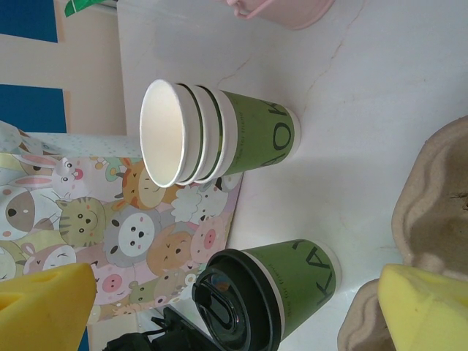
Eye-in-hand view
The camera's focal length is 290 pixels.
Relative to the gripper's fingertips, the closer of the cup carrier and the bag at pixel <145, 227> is the cup carrier.
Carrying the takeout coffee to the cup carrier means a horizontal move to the right in the frame.
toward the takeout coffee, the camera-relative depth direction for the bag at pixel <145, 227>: closer
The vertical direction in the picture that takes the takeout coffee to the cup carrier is up.
